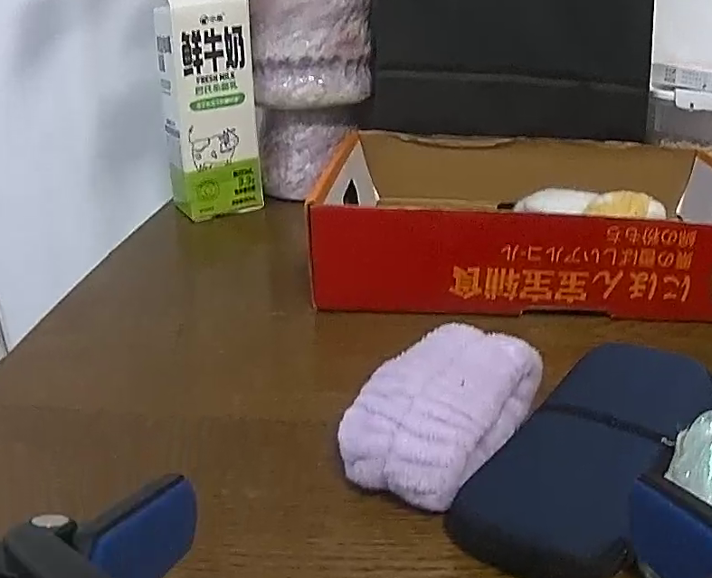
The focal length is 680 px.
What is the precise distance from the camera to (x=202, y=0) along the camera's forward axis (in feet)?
1.782

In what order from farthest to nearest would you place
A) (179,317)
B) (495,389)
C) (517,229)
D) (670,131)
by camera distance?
(670,131)
(179,317)
(517,229)
(495,389)

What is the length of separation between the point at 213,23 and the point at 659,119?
421 millimetres

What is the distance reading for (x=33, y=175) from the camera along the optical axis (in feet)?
2.631

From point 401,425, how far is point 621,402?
9.6 centimetres

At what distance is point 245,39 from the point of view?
1.873 feet

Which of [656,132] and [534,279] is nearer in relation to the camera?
[534,279]

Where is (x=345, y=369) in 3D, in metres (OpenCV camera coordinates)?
(-0.006, 0.044, 0.370)

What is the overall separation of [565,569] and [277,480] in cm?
13.3

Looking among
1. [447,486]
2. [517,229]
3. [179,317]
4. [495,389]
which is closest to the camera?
[447,486]

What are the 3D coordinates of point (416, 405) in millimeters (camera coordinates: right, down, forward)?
(23, 45, 259)

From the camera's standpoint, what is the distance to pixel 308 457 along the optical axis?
0.302 metres

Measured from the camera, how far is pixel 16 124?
77.5cm

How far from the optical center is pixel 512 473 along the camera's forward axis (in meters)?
0.246

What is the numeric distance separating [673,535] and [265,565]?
0.172m

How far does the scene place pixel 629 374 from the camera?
28.7cm

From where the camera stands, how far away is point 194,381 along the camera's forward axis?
1.190 ft

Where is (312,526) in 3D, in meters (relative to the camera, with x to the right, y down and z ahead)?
(-0.018, 0.095, 0.259)

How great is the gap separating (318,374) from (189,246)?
237mm

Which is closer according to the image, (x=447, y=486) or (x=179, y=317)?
(x=447, y=486)

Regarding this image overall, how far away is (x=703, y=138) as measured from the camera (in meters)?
0.588

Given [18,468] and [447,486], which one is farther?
[18,468]

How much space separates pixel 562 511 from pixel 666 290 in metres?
0.227
